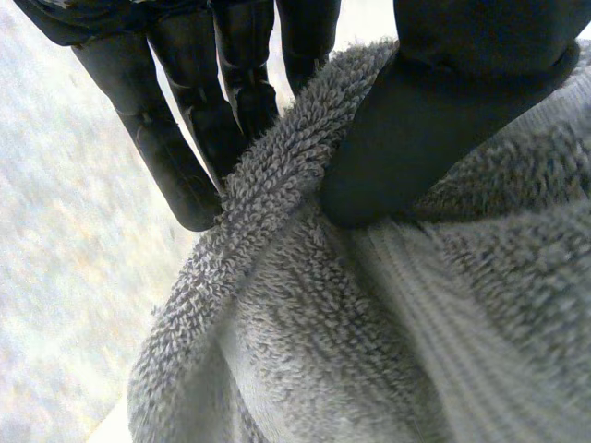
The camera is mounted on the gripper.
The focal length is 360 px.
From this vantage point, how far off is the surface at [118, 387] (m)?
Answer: 0.504 m
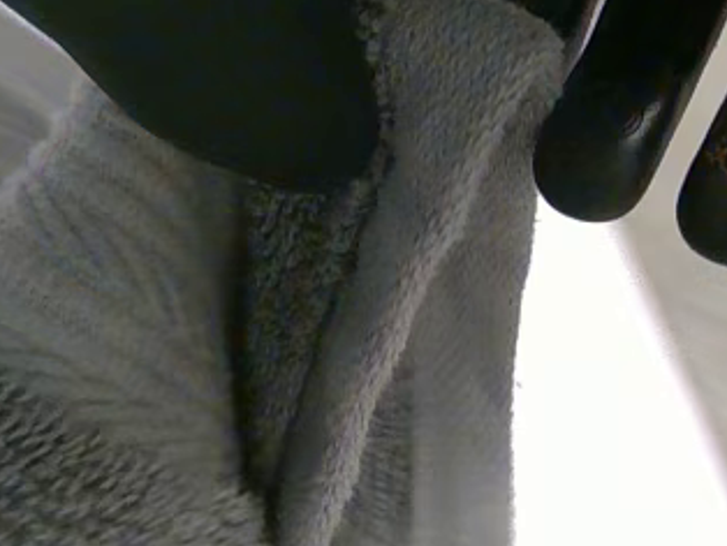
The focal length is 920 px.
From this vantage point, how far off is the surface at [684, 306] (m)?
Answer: 0.678 m
